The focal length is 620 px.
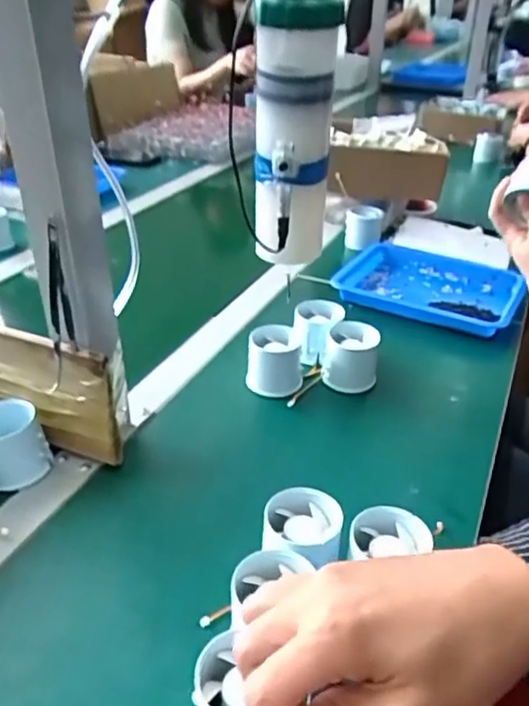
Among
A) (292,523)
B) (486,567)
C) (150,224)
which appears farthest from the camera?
(150,224)

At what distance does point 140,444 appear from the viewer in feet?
1.79

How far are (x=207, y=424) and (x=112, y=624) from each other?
0.21m

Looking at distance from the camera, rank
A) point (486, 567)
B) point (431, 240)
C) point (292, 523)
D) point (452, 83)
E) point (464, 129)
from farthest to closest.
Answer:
point (452, 83) > point (464, 129) > point (431, 240) > point (292, 523) > point (486, 567)

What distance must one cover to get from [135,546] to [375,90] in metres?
2.67

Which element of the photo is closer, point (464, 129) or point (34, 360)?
point (34, 360)

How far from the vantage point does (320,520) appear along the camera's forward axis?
0.42 meters

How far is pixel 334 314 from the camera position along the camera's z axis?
662mm

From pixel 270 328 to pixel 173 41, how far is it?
1841mm

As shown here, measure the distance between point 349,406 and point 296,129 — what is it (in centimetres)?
27.4

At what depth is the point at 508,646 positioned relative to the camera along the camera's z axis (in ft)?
0.83

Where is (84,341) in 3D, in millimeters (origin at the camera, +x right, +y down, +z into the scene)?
(-136, -9, 470)

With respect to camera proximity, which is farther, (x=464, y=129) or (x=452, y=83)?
(x=452, y=83)

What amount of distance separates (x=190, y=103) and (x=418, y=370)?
4.852 feet

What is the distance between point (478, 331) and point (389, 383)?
144 millimetres

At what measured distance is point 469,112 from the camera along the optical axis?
1680mm

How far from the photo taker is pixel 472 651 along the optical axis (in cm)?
25.1

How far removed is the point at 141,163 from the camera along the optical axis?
144.7 cm

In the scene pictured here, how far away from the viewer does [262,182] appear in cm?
47.1

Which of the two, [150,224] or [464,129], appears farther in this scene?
[464,129]

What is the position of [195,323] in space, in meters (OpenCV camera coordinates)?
(-0.165, -0.070, 1.475)

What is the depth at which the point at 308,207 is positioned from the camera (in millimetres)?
468

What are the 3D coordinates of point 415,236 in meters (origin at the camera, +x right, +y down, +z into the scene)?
(0.230, -0.177, 0.943)
